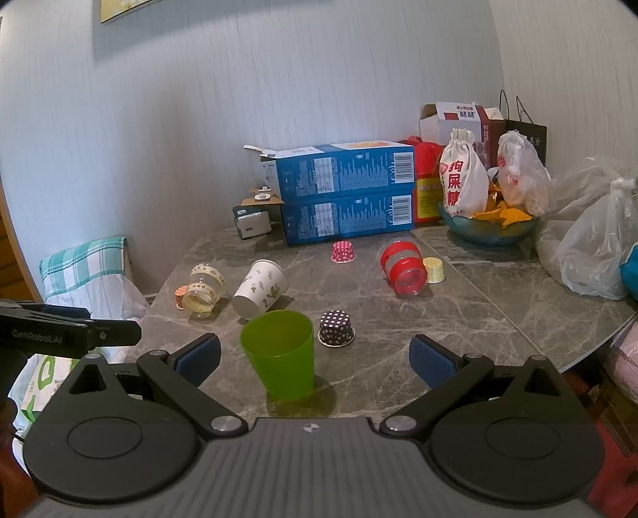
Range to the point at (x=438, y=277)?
46.0 centimetres

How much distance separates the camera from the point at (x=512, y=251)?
51.4 centimetres

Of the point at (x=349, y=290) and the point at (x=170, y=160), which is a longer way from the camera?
the point at (x=170, y=160)

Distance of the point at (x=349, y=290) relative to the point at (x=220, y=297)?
21.6 centimetres

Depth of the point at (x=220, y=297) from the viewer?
48.0 centimetres

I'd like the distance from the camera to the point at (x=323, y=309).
44.4 centimetres

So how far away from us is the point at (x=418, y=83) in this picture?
76.4 centimetres

